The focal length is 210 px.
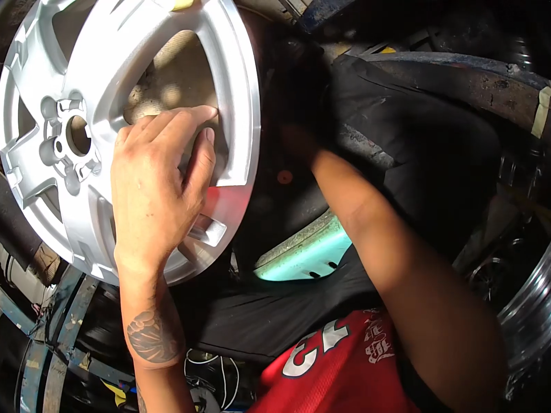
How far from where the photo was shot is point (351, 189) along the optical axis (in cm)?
30.4

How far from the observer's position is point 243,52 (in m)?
0.12

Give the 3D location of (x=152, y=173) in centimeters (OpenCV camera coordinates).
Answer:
(-8.3, -2.2, 12.5)

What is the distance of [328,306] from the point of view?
1.203 ft

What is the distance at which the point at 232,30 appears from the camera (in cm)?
10.8

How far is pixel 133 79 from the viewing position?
137 millimetres

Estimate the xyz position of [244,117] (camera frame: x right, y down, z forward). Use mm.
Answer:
(-23, -67, 150)

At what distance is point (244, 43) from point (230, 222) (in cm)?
15.8

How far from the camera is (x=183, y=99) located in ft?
1.03

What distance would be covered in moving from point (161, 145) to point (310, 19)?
1.380 feet

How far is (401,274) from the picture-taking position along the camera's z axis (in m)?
0.19

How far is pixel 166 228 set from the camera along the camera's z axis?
0.482 feet

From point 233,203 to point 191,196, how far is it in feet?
0.15

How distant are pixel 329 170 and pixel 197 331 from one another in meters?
0.35

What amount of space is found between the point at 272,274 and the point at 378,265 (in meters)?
0.26

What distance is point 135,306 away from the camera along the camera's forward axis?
0.16m

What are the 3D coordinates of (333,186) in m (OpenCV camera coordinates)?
(0.095, -0.032, 0.340)

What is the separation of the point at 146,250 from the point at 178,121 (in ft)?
0.34
